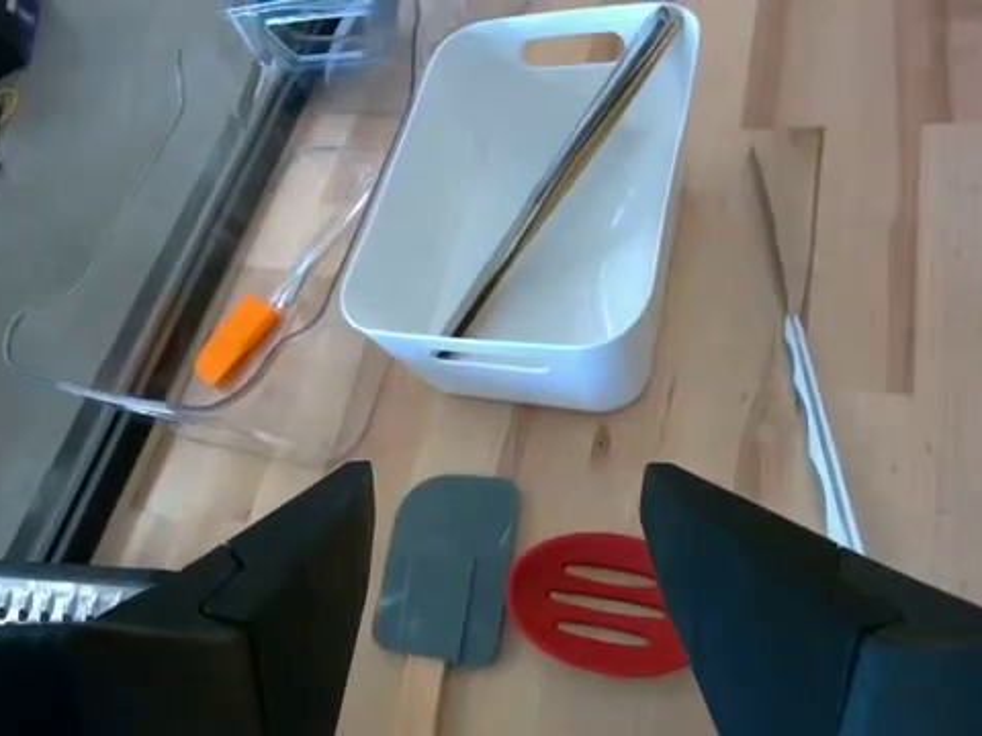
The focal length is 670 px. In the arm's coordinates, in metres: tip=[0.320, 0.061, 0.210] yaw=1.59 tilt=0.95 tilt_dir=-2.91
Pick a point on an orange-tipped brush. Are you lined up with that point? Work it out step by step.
Orange-tipped brush: pixel (240, 340)
Where the gripper would land, going straight down: (616, 669)
Error right in the picture ≈ -0.202 m
Error up in the picture ≈ 0.199 m
Picture right, in the arm's axes = (cos(yaw), sin(yaw)) = (cos(1.59), sin(1.59)) = (-0.019, 1.000)
Picture up, in the arm's axes = (-sin(yaw), cos(yaw)) = (-1.000, -0.019)
Move = error right · picture right + error up · picture up = -0.202 · (-0.019, 1.000) + 0.199 · (-1.000, -0.019) = (-0.195, -0.206) m
Target = tip + move = (0.320, 0.061) + (-0.195, -0.206) = (0.125, -0.145) m
Distance to move = √((-0.195)² + (-0.206)²) = 0.284 m
Lined up (within 0.02 m)? 0.284 ≥ 0.02, so no
